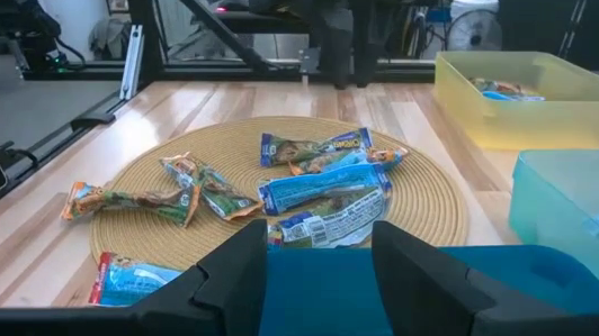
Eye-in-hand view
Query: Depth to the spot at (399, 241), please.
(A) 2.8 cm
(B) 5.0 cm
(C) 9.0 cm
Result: C
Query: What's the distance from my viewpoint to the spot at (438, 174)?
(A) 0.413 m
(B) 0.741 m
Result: A
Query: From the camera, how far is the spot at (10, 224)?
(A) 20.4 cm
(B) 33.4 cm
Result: B
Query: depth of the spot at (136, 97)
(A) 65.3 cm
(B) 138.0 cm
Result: A
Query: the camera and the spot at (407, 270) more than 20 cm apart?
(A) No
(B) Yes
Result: A
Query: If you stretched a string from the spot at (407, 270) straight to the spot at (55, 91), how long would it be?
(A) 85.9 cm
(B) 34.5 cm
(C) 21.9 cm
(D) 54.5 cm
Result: A
